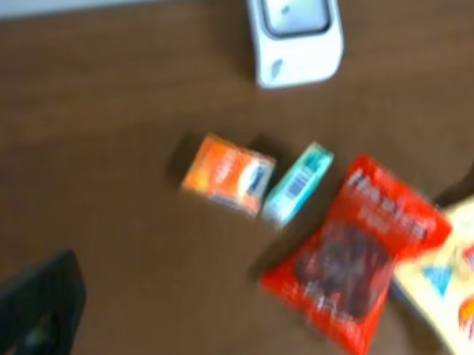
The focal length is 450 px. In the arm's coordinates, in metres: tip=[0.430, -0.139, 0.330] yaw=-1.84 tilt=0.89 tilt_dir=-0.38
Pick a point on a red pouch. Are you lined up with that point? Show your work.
Red pouch: pixel (383, 224)
Where the gripper would land if lowered straight down: (248, 304)
Offset right in the picture ≈ 0.117 m
Offset up in the picture ≈ 0.069 m
Picture right, in the arm's axes = (cos(yaw), sin(yaw)) = (cos(-1.84), sin(-1.84)) = (-0.266, -0.964)
Picture up, in the arm's axes = (-sin(yaw), cos(yaw)) = (0.964, -0.266)
Move = offset right × picture right + offset up × picture up = 0.117 × (-0.266, -0.964) + 0.069 × (0.964, -0.266) = (0.035, -0.131) m
Goal = tip + move = (0.430, -0.139) + (0.035, -0.131) = (0.465, -0.270) m
Length of the move = √(0.035² + (-0.131)²) = 0.136 m
Lined up (within 0.02 m)? 0.136 ≥ 0.02, so no
